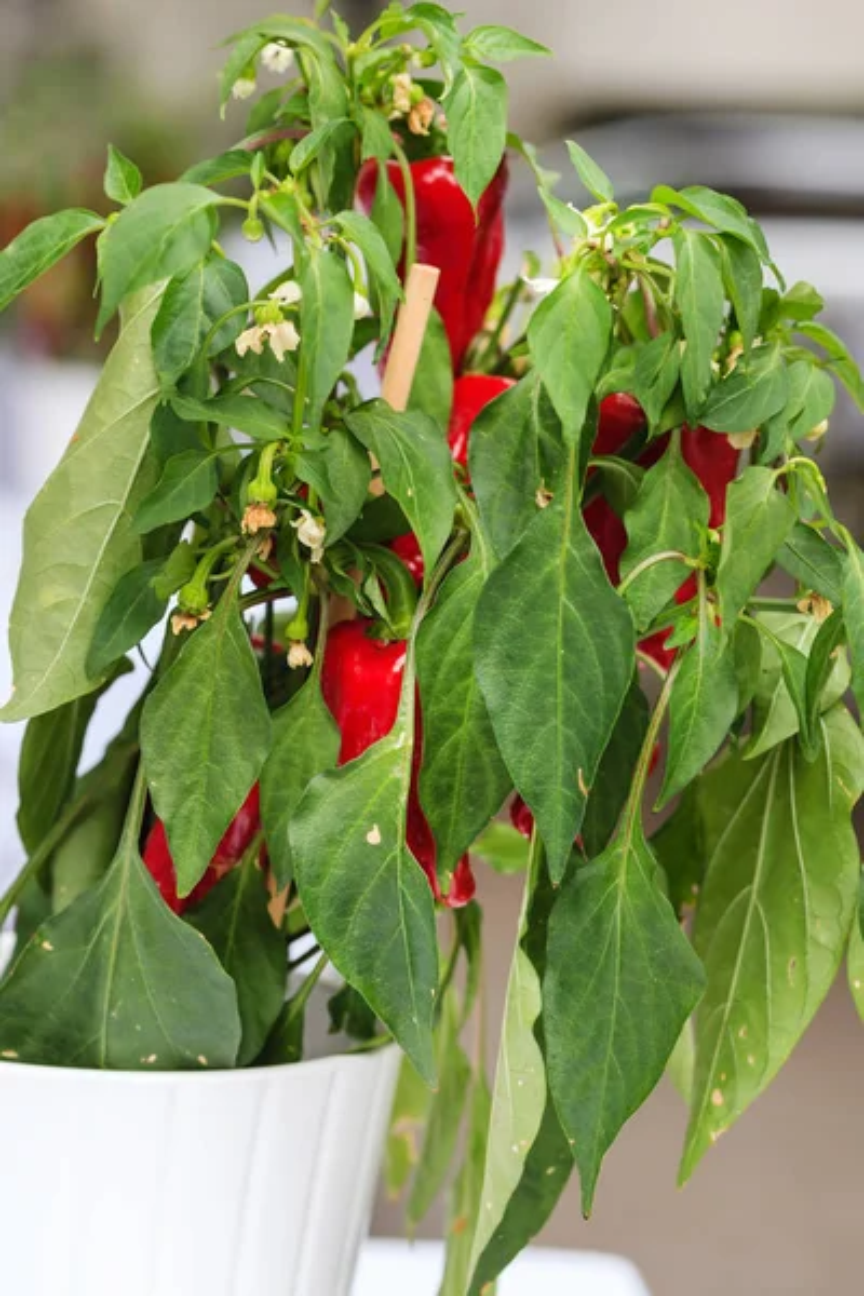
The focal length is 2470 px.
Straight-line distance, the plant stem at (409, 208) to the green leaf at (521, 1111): 27.6 cm.
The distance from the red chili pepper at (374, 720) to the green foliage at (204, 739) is 6.1 cm.
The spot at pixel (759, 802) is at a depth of 76.8 cm.
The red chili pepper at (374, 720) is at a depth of 72.7 cm.
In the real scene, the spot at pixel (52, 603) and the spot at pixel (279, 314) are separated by 11.0 cm, point to point.
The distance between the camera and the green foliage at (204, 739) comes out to 68.8 cm.
